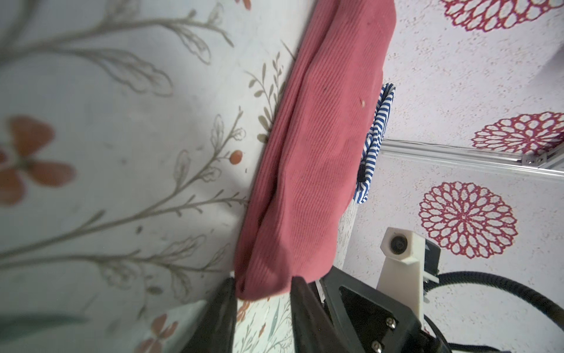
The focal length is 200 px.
**Question:** camera to the spot at 418,86 distance pls
**Answer:** roughly 48.4 cm

**Question:** depth from camera for the spot at 359,74
**Answer:** roughly 12.3 cm

**Question:** Can you estimate how far the spot at 198,102 is from the spot at 343,308?
**Answer:** roughly 16.7 cm

**Question:** What's the distance to the spot at 204,309 from the camera position?
**Answer:** roughly 8.0 cm

**Question:** Give me the direct distance from the spot at 400,152 to the spot at 335,143.
**Answer:** roughly 71.7 cm

**Question:** Compare the depth of the spot at 335,143 and the spot at 198,102; which is closer to the camera?
**Answer:** the spot at 198,102

**Question:** Please report the distance between the lens and the spot at 343,308.
**Answer:** roughly 15.1 cm

